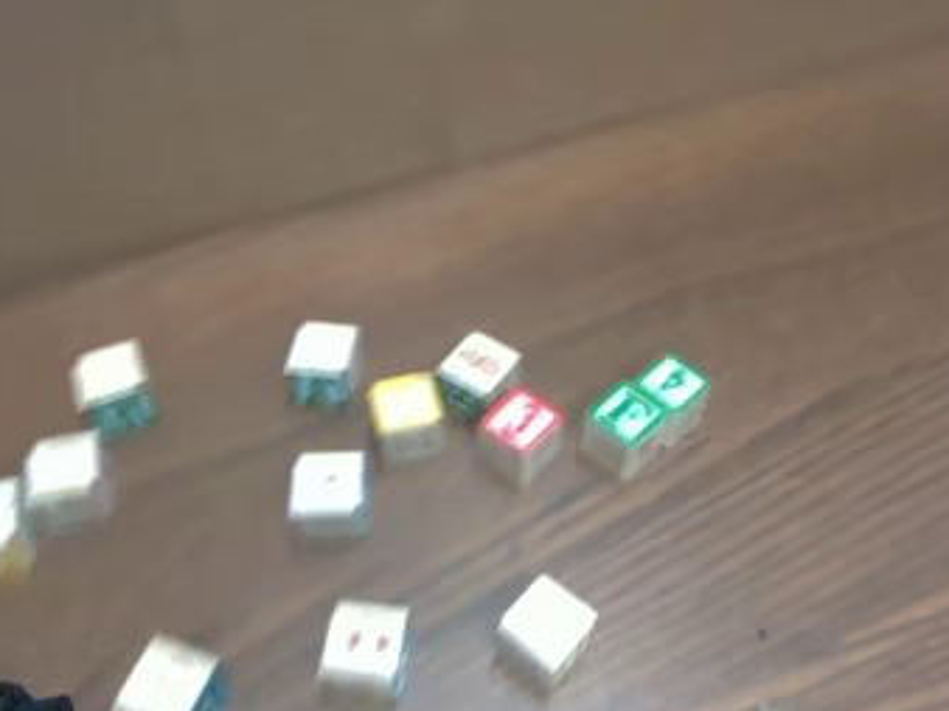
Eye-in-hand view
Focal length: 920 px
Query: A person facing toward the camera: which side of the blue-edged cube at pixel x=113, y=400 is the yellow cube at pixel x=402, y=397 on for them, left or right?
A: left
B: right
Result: A
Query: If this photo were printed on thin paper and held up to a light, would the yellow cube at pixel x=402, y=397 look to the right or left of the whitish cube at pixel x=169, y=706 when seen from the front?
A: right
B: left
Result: A
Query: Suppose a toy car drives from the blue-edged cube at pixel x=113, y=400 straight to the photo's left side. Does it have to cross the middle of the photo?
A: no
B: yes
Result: A
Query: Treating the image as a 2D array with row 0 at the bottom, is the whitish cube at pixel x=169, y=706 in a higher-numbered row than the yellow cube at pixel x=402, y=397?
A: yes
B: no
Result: B
